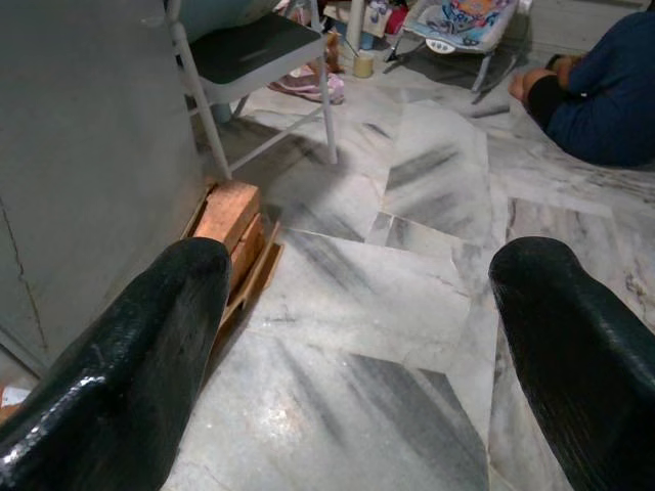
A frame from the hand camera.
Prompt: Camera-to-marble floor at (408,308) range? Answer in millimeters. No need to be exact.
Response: 965 mm

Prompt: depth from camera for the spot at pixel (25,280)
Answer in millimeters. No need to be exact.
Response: 423 mm

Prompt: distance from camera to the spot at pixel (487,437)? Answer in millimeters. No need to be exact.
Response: 794 mm

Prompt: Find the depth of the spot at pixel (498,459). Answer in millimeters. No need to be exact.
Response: 771 mm

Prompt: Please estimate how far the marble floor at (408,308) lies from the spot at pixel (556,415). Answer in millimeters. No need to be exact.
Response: 909 mm

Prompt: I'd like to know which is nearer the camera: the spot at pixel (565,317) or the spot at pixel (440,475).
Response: The spot at pixel (565,317)

